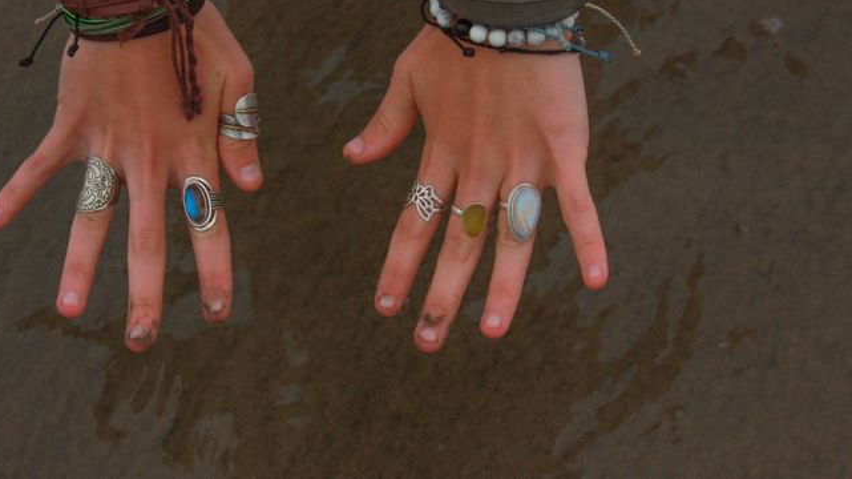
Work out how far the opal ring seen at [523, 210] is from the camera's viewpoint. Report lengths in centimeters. About 65 cm
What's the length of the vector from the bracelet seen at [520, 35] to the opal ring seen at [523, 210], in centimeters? About 8 cm
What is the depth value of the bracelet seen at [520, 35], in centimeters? About 64 cm
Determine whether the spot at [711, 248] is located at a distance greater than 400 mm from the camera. Yes
